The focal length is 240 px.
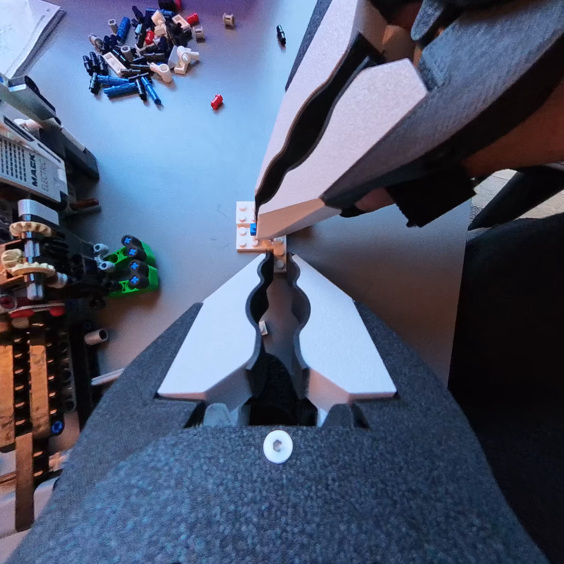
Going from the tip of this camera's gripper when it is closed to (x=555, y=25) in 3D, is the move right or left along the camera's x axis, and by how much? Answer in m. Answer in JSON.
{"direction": "right", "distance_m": 0.048}

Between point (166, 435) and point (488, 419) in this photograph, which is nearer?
point (166, 435)

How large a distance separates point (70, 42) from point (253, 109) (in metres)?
0.168

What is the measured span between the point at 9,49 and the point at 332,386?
343 mm

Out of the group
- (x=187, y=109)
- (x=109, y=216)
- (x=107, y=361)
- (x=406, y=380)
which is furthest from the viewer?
(x=187, y=109)

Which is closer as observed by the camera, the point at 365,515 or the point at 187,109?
the point at 365,515

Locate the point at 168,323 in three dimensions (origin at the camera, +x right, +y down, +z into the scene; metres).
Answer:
(-0.068, 0.025, 0.143)

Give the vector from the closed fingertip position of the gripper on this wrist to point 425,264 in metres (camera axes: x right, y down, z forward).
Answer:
(0.093, 0.003, 0.001)

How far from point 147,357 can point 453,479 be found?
0.269ft

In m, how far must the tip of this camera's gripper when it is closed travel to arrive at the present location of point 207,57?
0.187

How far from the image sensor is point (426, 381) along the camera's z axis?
67mm

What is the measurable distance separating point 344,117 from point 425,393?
8.8 cm

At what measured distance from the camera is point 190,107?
0.600 feet

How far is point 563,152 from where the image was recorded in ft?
0.234

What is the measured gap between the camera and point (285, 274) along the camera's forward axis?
15.2 centimetres

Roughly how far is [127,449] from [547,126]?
0.446 ft

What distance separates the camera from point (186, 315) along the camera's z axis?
0.090 m

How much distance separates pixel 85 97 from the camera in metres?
0.184

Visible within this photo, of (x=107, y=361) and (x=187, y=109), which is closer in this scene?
(x=107, y=361)

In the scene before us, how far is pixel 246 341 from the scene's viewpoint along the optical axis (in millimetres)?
79

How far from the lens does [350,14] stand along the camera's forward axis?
0.078m

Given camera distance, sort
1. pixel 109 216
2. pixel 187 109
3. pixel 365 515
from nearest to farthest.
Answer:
pixel 365 515
pixel 109 216
pixel 187 109

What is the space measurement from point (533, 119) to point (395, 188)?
1.46 inches

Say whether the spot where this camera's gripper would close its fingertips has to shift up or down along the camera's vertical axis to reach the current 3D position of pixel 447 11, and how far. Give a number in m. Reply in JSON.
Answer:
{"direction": "up", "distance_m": 0.050}

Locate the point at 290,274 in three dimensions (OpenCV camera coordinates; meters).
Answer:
(0.005, -0.004, 0.126)

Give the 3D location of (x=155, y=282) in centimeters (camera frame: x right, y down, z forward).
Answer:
(-7.5, 0.0, 14.0)

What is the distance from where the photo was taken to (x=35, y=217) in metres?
0.108
